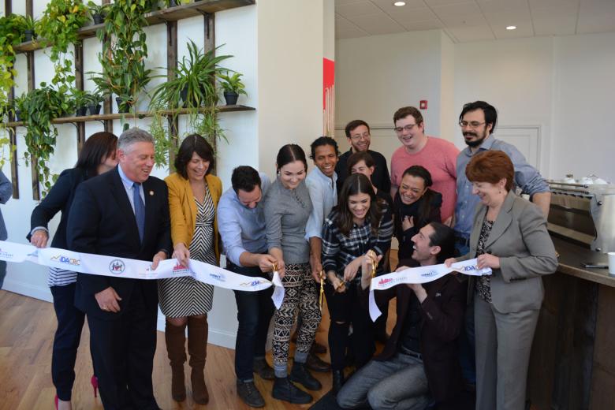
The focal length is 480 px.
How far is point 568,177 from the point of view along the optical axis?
368 centimetres

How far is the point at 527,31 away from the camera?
6945 millimetres

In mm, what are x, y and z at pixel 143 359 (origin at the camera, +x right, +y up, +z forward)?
(-874, -824, 2547)

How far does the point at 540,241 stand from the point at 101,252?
2.04 meters

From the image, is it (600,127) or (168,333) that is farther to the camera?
(600,127)

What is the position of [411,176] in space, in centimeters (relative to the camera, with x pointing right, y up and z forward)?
(62, 17, 282)

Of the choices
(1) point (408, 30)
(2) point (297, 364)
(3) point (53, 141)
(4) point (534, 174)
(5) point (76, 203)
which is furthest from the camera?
(1) point (408, 30)

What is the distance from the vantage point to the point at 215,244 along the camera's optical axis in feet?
9.20

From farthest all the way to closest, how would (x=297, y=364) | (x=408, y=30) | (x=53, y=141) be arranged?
(x=408, y=30) > (x=53, y=141) > (x=297, y=364)

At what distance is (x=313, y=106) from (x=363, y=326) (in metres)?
1.92

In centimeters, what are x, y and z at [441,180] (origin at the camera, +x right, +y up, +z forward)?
(87, 16, 309)

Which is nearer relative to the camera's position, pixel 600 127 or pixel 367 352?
pixel 367 352

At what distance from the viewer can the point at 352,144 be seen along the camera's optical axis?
3518 millimetres

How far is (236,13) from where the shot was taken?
3.41m

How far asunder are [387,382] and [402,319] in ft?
1.15

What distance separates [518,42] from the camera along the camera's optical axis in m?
7.38

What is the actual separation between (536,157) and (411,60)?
2531 mm

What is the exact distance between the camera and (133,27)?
3648 mm

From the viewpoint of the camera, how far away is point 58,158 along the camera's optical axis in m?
4.62

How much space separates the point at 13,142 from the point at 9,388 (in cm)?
282

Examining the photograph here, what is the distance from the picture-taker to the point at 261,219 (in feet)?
9.39

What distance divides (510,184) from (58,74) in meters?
3.95
